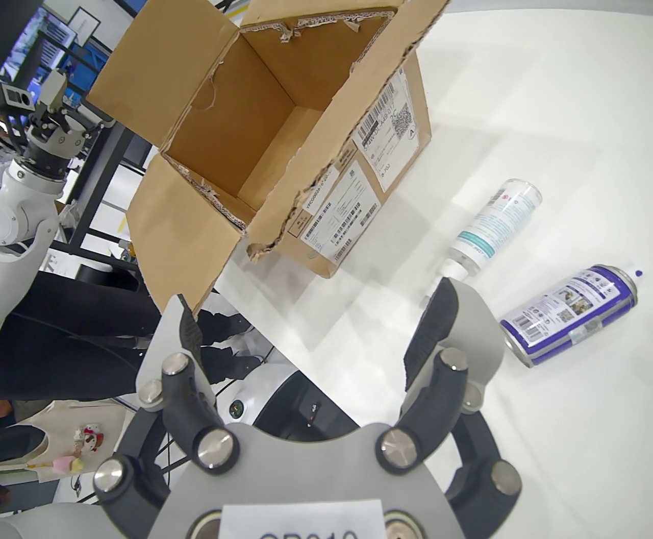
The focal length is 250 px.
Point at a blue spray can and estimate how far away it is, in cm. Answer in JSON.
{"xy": [568, 314], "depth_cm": 18.6}
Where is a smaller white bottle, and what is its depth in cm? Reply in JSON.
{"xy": [493, 224], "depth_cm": 23.4}
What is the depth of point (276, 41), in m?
0.331
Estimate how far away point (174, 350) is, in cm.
8.5
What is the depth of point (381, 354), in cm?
28.9
